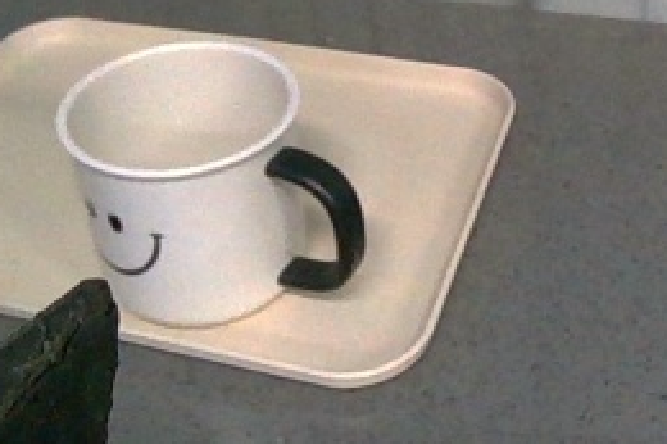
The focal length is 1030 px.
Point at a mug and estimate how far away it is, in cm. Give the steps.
Position in the image: (175, 127)
Edge pixels: (168, 44), (255, 310)
Span in pixels = √((255 - 168)² + (310 - 44)²) = 280 px
Physical span ≈ 12.2 cm
Distance from the camera = focal length · physical span / span in pixels = 1030 · 12.2 / 280 = 44.9 cm
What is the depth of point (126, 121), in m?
0.446
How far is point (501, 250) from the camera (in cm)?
46.5
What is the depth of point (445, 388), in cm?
39.7
